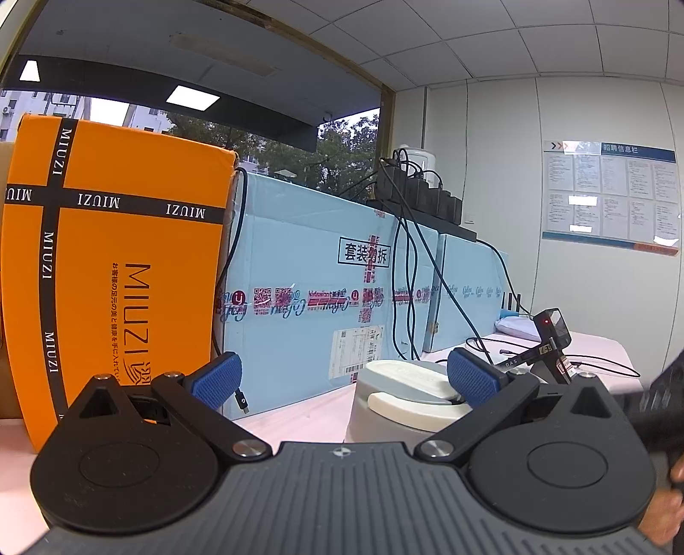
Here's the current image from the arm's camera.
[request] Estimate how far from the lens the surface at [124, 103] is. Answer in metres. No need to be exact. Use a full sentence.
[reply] The estimated depth of the surface at [124, 103] from the camera is 2.46 metres.
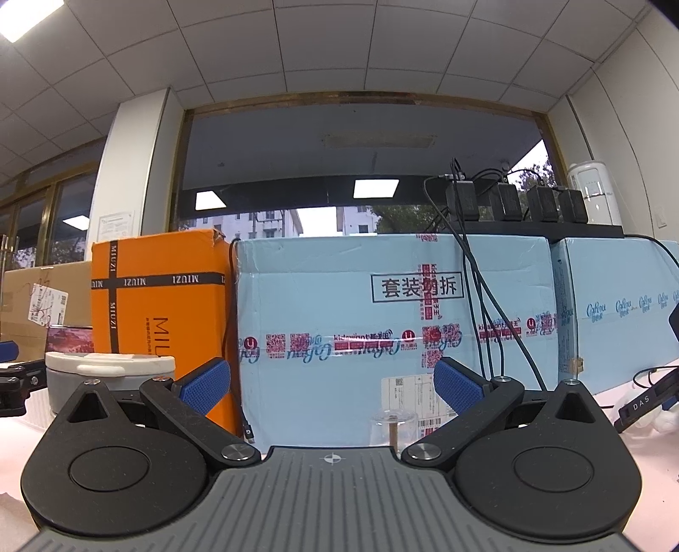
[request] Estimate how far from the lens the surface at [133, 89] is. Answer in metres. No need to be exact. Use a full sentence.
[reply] The estimated depth of the surface at [133, 89] from the camera is 1.75 metres.
